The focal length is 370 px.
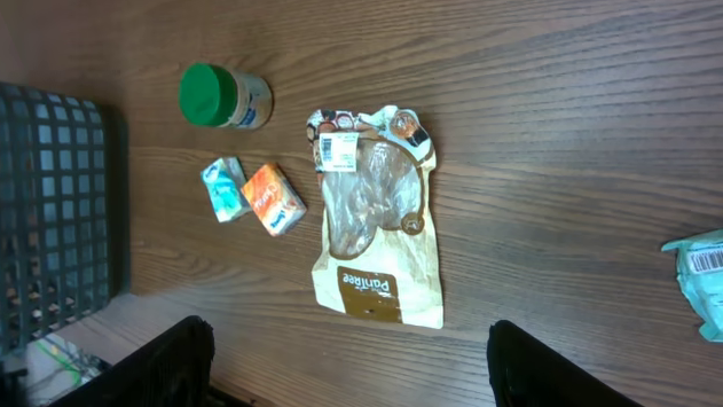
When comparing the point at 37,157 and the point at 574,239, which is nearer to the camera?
the point at 574,239

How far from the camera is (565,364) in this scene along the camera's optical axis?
7.1cm

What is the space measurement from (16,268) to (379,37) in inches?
21.82

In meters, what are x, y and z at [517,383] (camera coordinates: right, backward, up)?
(0.034, -0.081, -0.039)

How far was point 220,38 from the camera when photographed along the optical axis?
0.48 meters

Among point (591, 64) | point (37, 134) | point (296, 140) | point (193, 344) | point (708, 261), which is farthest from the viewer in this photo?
point (37, 134)

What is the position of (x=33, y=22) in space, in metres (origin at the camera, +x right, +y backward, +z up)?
(-0.640, -0.711, 0.354)

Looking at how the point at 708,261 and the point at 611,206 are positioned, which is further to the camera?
the point at 611,206

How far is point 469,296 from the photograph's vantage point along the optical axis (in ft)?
1.20

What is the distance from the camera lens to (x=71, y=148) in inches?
20.46

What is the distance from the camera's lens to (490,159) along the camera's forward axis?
342 millimetres

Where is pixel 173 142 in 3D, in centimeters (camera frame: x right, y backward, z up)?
(-28.2, -55.2, 9.1)

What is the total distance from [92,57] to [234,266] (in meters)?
0.46

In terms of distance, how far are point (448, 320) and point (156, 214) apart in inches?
18.98

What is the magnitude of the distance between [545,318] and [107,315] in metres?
0.77

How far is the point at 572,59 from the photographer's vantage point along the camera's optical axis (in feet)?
0.99

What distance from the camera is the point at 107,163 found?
57.7cm

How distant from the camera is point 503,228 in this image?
1.127 ft

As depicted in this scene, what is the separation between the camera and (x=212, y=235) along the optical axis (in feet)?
1.75

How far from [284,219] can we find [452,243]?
0.624 ft

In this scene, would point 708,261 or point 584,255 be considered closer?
point 708,261

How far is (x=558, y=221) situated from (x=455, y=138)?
11.7cm

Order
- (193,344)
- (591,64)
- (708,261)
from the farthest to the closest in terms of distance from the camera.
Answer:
(591,64), (708,261), (193,344)
